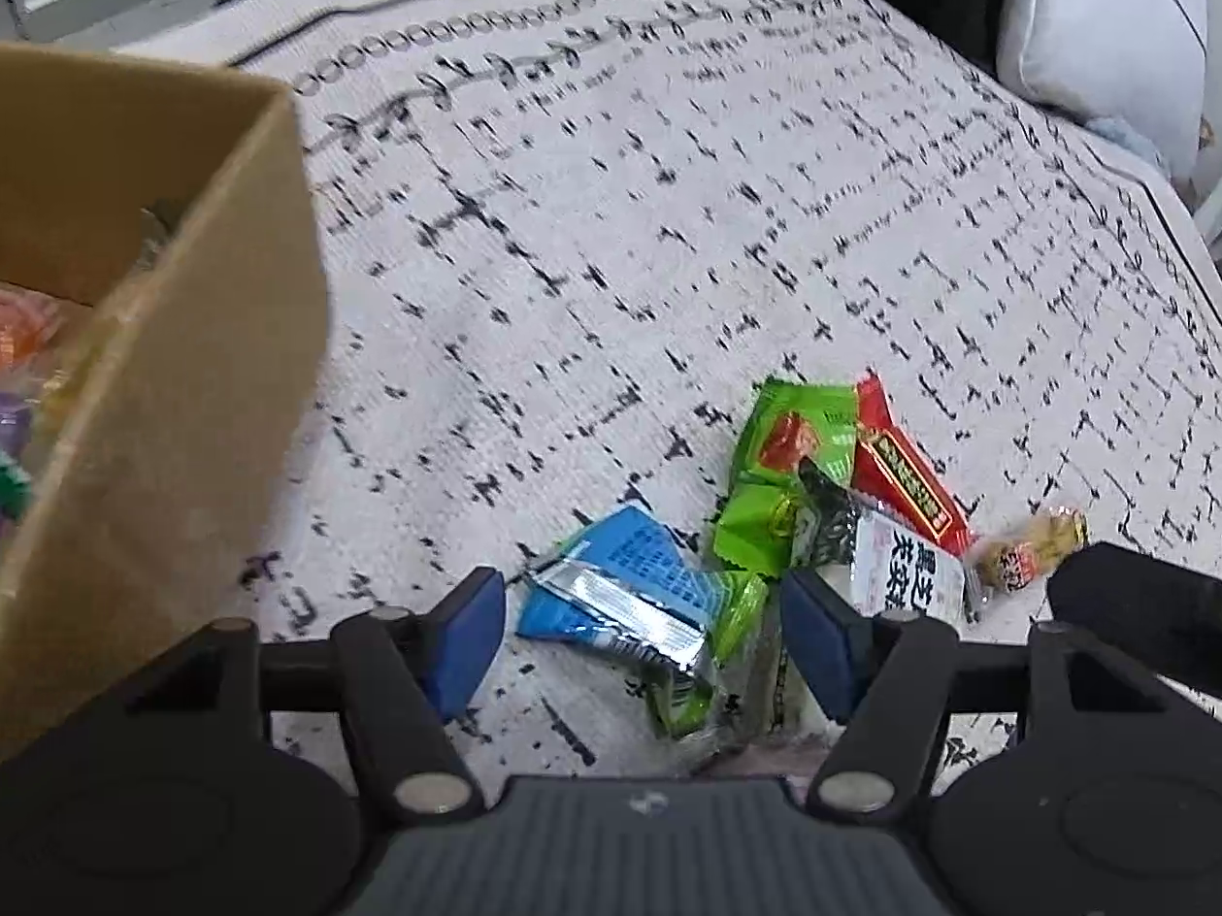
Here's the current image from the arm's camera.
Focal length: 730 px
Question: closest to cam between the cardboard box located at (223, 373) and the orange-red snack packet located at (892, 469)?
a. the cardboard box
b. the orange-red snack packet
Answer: a.

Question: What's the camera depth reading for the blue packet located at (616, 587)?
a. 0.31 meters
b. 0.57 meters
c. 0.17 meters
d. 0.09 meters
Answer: c.

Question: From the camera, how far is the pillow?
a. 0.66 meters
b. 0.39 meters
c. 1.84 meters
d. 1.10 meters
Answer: b.

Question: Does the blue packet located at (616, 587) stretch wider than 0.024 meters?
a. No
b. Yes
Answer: b.

